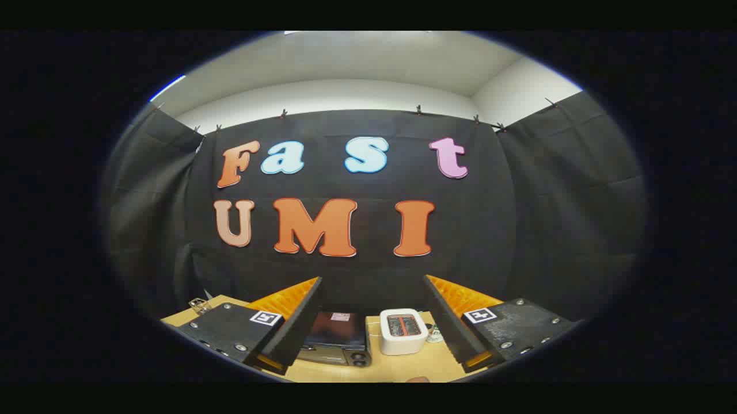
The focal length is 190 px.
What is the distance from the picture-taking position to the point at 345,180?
748 mm

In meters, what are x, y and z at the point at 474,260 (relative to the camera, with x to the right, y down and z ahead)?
(0.464, 0.260, 0.734)

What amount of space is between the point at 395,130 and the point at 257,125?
76.6 centimetres

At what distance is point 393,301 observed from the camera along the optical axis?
69.5 centimetres

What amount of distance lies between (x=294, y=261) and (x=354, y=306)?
13.26 inches

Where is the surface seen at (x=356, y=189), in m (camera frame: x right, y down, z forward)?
(-0.072, -0.100, 0.745)

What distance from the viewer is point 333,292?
2.266 feet

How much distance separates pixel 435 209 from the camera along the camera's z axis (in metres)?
0.756

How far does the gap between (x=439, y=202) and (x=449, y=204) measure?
5.2 centimetres

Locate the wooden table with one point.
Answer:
[397,368]

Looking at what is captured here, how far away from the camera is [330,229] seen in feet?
2.369

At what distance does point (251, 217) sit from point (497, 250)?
3.873 ft

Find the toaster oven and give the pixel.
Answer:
[338, 342]

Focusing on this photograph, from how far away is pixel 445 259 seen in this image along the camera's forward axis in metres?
0.730

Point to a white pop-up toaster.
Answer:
(403, 331)

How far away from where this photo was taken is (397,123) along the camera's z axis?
811mm

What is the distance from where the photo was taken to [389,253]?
723 millimetres
